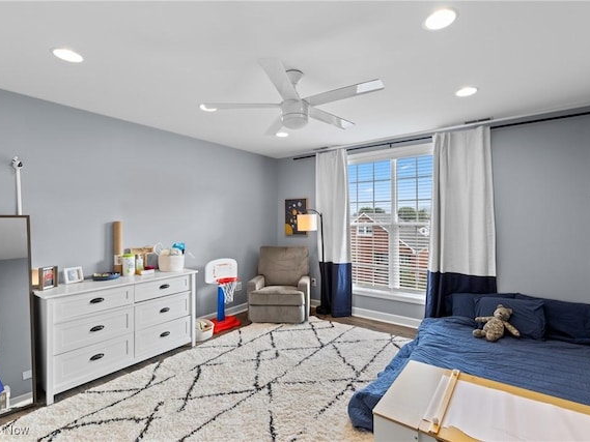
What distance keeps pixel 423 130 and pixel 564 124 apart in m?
1.30

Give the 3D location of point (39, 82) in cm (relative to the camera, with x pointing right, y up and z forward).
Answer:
(-193, 105, 230)

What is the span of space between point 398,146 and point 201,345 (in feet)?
11.2

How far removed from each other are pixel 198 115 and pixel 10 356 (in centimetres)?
249

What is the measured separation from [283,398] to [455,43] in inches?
107

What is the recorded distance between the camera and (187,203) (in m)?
3.85

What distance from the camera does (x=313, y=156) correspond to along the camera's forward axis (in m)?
4.67

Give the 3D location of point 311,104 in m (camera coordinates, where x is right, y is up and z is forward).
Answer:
(0.12, 0.81, 2.05)

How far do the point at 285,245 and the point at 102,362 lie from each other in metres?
2.96

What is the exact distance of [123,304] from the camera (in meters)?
2.76

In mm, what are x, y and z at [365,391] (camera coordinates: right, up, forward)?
(464, -1120, 1932)

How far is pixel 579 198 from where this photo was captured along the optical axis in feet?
8.99

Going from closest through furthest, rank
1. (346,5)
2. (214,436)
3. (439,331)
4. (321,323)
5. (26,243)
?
(346,5) < (214,436) < (26,243) < (439,331) < (321,323)

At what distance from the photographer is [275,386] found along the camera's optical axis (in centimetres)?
246

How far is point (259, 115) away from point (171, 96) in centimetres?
82

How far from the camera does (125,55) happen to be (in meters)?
1.91

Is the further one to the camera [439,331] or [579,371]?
[439,331]

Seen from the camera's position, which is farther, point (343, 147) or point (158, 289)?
point (343, 147)

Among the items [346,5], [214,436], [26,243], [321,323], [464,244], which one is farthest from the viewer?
[321,323]

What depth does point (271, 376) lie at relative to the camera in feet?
8.60

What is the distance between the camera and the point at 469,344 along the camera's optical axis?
8.20 ft

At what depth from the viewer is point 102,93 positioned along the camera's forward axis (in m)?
2.50

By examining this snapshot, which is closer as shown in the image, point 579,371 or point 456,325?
point 579,371
